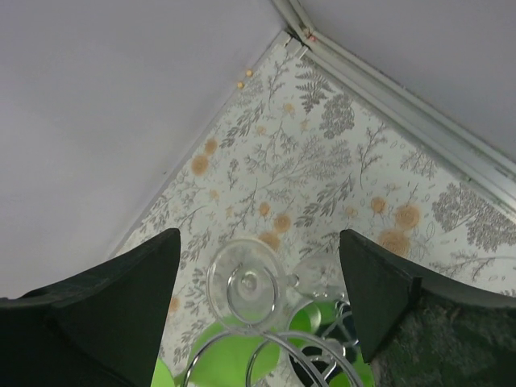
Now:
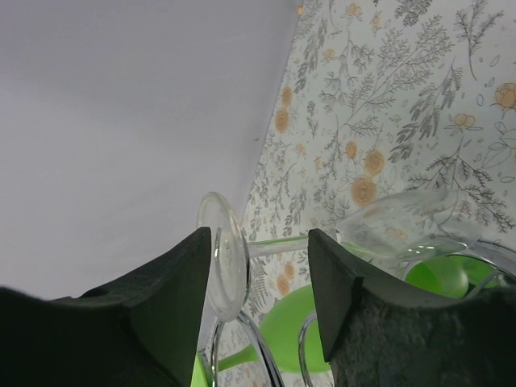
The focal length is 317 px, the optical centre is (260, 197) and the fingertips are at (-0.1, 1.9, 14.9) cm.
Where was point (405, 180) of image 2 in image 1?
[304, 241]
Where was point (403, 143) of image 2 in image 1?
[308, 215]
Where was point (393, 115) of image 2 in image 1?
[304, 193]
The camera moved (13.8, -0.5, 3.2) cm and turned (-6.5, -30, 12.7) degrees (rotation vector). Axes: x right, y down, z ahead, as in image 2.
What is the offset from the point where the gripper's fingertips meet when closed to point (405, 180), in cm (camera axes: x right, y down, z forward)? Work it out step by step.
In image 1: (304, 241)
Lens distortion: small
Without the rotation = (304, 241) rotated by (6.5, 30, -12.7) degrees = (512, 176)
Parallax in x = 512 - 405 = 107 px
Pixels from centre = 512 - 260 = 252 px
Depth = (focal length * move right - pixels from centre * move ahead) / parallax = (317 * 13.8 - 252 * 3.2) / 107 = (4374.6 - 806.4) / 107 = 3568.2 / 107 = 33.3 cm
Right of the camera = (x - centre x) * depth / focal length = (405 - 260) * 33.3 / 317 = 15.2 cm
Down from the camera = (y - centre y) * depth / focal length = (180 - 197) * 33.3 / 317 = -1.8 cm
From the fingertips = (right, down, depth) - fingertips = (15.2, -1.8, 33.3) - (-0.1, 1.9, 14.9) = (15.3, -3.7, 18.4) cm
Between the fingers? no
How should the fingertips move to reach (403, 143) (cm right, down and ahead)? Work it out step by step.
In image 1: (308, 215)
Lens distortion: small
Without the rotation = (308, 215) rotated by (6.5, 30, -12.7) degrees = (511, 142)
Parallax in x = 511 - 403 = 108 px
Pixels from centre = 511 - 260 = 251 px
Depth = (focal length * move right - pixels from centre * move ahead) / parallax = (317 * 13.8 - 251 * 3.2) / 108 = (4374.6 - 803.2) / 108 = 3571.4 / 108 = 33.1 cm
Right of the camera = (x - centre x) * depth / focal length = (403 - 260) * 33.1 / 317 = 14.9 cm
Down from the camera = (y - centre y) * depth / focal length = (143 - 197) * 33.1 / 317 = -5.6 cm
From the fingertips = (right, down, depth) - fingertips = (14.9, -5.6, 33.1) - (-0.1, 1.9, 14.9) = (15.0, -7.5, 18.2) cm
Between the fingers? no
